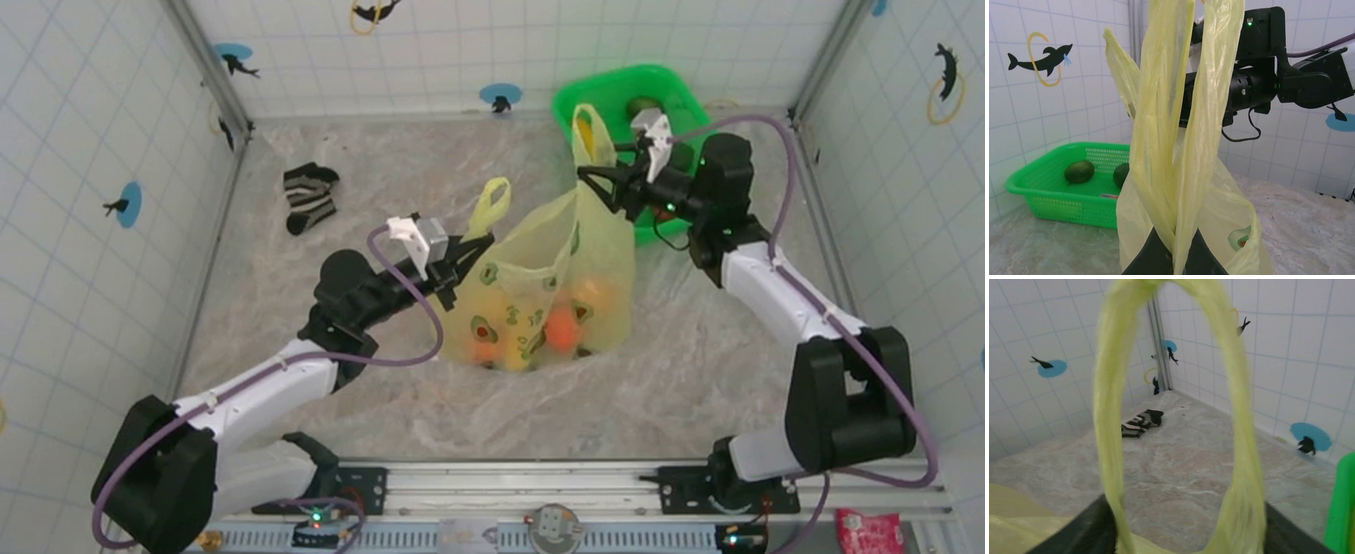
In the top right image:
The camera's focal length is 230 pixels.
> what's the forward distance to the bright green plastic basket at (1057, 200) from the fingertips along the approach axis
26.3 cm
> How far laterally do the gripper fingers have to travel to be aligned with the bright green plastic basket at (1057, 200)?
22.7 cm to the left
